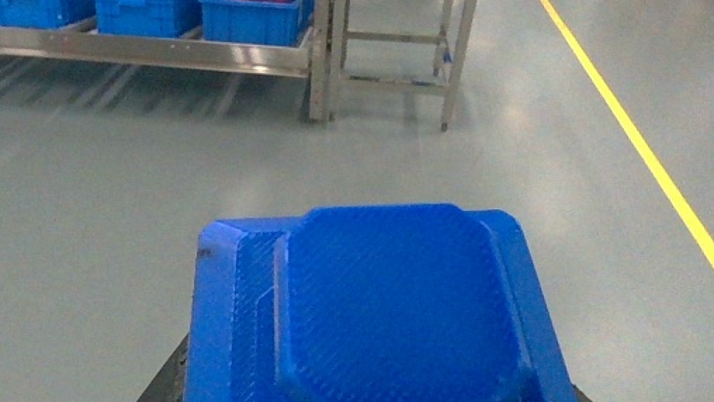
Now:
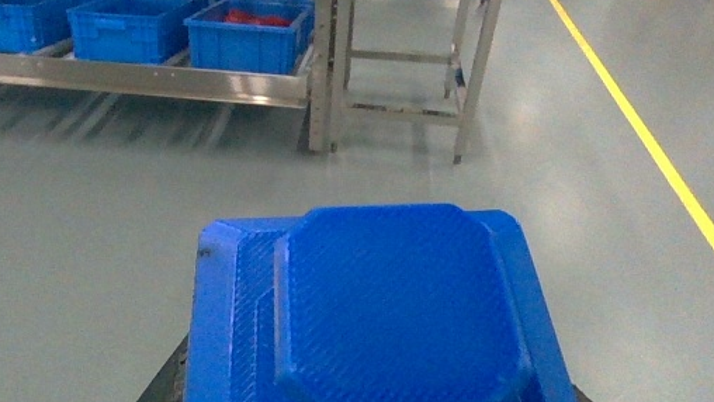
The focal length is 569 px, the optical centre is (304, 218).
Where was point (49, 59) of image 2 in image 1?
[75, 34]
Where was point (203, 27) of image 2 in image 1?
[215, 4]
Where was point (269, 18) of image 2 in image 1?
out of view
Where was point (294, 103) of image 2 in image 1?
[296, 72]
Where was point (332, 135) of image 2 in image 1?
[330, 105]
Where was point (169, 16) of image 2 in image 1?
out of view
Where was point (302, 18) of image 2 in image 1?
out of view
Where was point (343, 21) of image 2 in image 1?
[340, 0]
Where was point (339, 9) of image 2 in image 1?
out of view
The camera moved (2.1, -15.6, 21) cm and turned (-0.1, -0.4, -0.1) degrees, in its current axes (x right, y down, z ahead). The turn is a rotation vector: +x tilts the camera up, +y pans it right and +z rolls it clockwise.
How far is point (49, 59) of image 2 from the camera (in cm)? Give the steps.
Same point in image 1: (75, 34)
Lens distortion: small
With the camera's turn undone = (75, 34) rotated by (0.1, 0.4, 0.1) degrees = (80, 33)
Shift in x = 80 - 49 = 31 px
Pixels from centre = 80 - 304 = -224 px
Depth = (focal length * move right - pixels from centre * move ahead) / shift = (569 * 2.1 - (-224) * 21) / 31 = (1194.9 - (-4704)) / 31 = 5898.9 / 31 = 190.3 cm
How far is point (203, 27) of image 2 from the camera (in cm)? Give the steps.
Same point in image 1: (215, 4)
Lens distortion: small
With the camera's turn undone = (215, 4) rotated by (0.1, 0.4, 0.1) degrees = (219, 3)
Shift in y = 3 - 27 = -24 px
Pixels from centre = 3 - 218 = -215 px
Depth = (focal length * move down - pixels from centre * move ahead) / shift = (569 * (-15.6) - (-215) * 21) / (-24) = (-8876.4 - (-4515)) / (-24) = -4361.4 / (-24) = 181.7 cm
